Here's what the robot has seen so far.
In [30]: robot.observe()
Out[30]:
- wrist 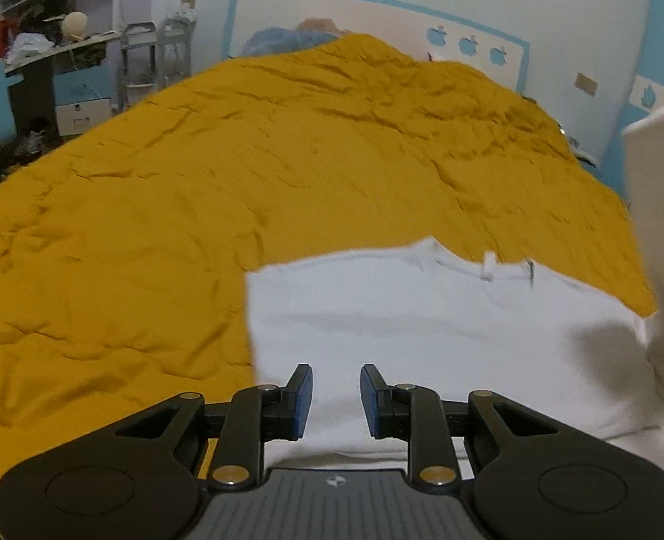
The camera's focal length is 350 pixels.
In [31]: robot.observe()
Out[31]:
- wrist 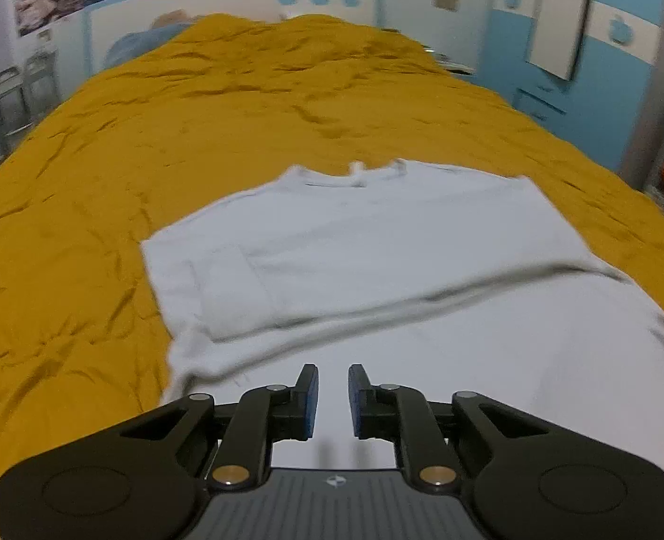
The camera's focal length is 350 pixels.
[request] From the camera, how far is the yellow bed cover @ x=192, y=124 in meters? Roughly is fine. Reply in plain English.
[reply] That's 0.65 m.
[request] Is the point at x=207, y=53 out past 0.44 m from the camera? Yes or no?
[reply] Yes.
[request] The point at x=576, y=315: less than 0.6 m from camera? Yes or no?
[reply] Yes.
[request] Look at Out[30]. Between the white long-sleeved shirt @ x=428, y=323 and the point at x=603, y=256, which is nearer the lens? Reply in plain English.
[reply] I'd say the white long-sleeved shirt @ x=428, y=323.
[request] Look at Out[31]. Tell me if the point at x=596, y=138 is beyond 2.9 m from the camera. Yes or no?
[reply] No.
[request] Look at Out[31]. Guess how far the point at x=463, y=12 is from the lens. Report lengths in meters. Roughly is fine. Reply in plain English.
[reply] Roughly 1.67 m from the viewpoint.
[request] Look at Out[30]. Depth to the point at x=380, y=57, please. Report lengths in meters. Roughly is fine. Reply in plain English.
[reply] The depth is 1.19 m.
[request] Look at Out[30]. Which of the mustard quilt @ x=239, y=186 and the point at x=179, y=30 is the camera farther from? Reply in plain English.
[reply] The point at x=179, y=30 lies farther out.
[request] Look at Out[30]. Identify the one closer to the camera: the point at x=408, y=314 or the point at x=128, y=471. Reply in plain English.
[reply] Closer: the point at x=128, y=471
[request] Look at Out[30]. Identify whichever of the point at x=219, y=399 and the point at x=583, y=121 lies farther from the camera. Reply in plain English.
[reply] The point at x=583, y=121 is deeper.
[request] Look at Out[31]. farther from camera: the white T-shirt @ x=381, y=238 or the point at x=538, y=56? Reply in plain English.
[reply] The point at x=538, y=56, it's more distant.
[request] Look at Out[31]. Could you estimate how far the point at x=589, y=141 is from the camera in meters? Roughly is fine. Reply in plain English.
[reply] Maybe 1.34 m.
